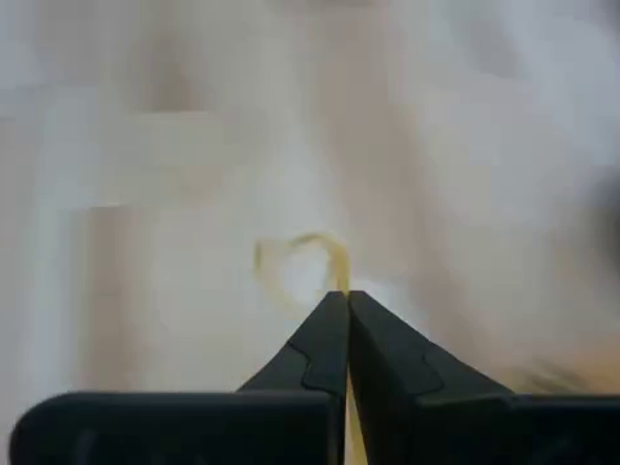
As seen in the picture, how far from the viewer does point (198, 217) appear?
0.281 m

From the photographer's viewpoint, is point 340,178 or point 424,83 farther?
point 424,83

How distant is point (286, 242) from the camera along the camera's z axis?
0.286 m

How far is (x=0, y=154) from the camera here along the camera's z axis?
0.273 meters

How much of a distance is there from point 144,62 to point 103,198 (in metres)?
0.117

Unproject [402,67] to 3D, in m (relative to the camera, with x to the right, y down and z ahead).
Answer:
(0.080, -0.143, 0.365)

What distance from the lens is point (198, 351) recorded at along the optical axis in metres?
0.250

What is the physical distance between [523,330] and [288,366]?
27.8 cm

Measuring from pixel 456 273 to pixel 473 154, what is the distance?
0.106m

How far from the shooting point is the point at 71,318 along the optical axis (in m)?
0.244

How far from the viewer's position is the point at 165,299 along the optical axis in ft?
0.846

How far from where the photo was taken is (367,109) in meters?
0.341

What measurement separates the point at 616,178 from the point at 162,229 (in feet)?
1.232

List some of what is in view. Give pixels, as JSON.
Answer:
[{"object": "yellow rubber band", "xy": [302, 264]}]

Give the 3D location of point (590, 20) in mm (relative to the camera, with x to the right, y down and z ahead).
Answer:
(294, -222, 437)

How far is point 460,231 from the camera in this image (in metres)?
0.313

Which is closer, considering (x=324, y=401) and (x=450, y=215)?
(x=324, y=401)

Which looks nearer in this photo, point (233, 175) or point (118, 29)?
point (233, 175)
